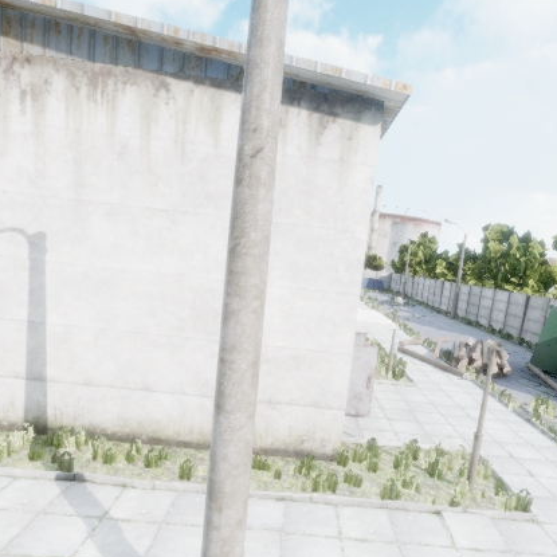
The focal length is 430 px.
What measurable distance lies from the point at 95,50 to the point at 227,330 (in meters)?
8.10

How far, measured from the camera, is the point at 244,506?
4064 mm

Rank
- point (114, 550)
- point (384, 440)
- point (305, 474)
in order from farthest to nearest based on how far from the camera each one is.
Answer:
point (384, 440), point (305, 474), point (114, 550)

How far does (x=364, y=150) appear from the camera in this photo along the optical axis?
365 inches

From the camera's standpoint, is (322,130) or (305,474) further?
(322,130)

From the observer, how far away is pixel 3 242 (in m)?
9.78

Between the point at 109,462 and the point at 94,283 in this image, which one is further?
the point at 94,283

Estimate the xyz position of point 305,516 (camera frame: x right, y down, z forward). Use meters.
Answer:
(0.49, 4.34, 7.37)

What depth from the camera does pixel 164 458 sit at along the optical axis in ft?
29.8

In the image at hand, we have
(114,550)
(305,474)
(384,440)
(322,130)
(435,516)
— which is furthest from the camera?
(384,440)

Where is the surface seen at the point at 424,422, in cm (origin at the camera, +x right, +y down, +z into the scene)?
(458, 450, 1265)

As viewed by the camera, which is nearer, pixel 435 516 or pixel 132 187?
pixel 435 516

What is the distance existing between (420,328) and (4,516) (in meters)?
32.0

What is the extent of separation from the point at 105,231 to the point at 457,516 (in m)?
9.18

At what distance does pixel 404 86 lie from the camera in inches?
338

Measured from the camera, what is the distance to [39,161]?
9666 millimetres

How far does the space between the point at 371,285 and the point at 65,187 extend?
71406 mm

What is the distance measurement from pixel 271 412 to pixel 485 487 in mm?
5089

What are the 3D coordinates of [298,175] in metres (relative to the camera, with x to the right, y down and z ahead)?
(0.47, -2.13, 9.36)

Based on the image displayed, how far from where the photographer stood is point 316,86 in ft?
30.4

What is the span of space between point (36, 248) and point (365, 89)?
7.60m

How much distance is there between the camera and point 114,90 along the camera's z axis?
9514mm

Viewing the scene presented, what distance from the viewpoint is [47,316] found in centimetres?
980
